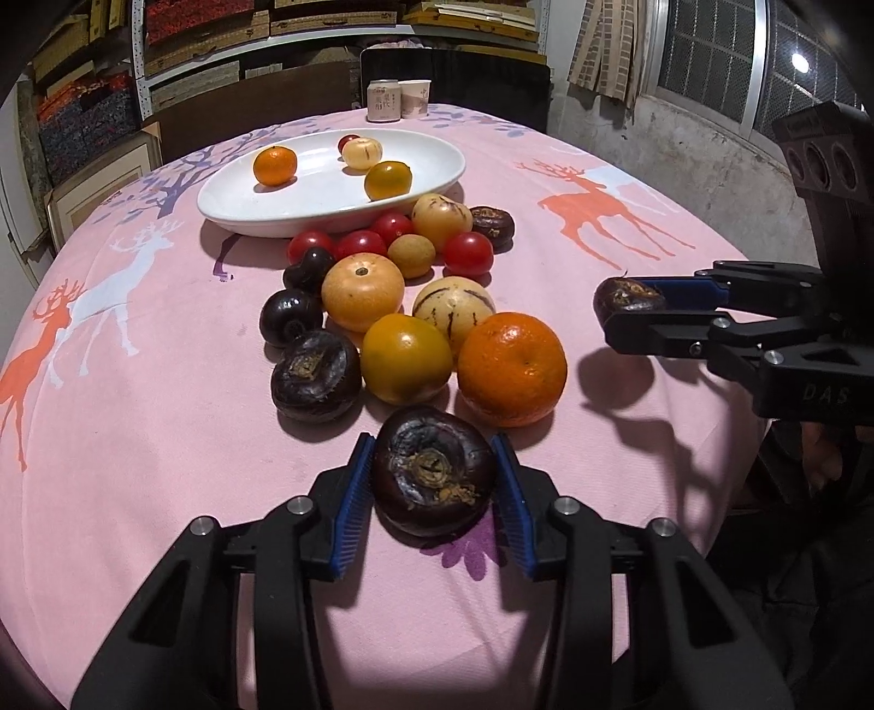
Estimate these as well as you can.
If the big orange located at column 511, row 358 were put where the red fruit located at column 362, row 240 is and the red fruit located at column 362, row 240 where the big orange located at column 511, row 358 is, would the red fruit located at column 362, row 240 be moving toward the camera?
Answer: Yes
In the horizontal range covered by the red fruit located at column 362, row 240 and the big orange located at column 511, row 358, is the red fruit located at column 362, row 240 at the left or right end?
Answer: Left
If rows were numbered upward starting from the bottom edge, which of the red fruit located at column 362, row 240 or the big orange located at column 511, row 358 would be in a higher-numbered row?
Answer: The red fruit
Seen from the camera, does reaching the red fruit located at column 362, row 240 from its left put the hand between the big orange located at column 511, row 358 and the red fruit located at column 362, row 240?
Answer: No
